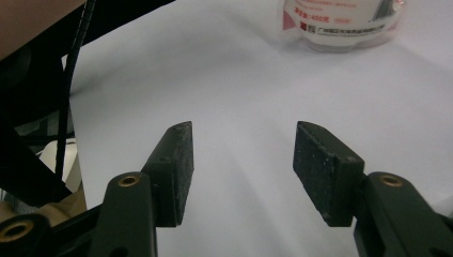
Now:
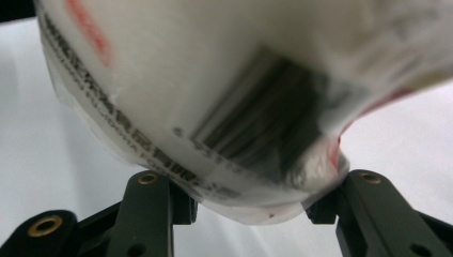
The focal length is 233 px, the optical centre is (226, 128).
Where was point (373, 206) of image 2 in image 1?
on the gripper
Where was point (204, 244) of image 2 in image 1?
[228, 203]
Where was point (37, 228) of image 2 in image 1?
on the gripper
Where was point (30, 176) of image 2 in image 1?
[111, 159]
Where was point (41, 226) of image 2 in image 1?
on the gripper
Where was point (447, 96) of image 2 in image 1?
out of view
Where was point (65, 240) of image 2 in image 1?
on the gripper
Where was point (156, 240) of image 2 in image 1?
on the gripper
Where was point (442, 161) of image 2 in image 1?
out of view
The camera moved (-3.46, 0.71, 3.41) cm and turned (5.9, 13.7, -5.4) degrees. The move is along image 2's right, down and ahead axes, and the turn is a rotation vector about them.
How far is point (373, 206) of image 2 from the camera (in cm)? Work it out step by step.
In image 1: it moves with the camera, so can't triangulate
Depth ≈ 5.8 cm
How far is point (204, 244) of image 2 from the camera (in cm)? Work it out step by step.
In image 1: (228, 203)
Lens distortion: small
Corrected for the turn = (228, 203) rotated by (-5.9, -13.7, 5.4) degrees = (161, 231)
Disparity in x = 161 - 204 = -43 px
Pixels from centre = 161 - 226 = -65 px
Depth = (focal length · move right - pixels from centre · move ahead) / disparity = (233 · (-3.46) - (-65) · 3.41) / (-43) = (-806.18 - (-221.65)) / (-43) = -584.53 / (-43) = 13.6 cm
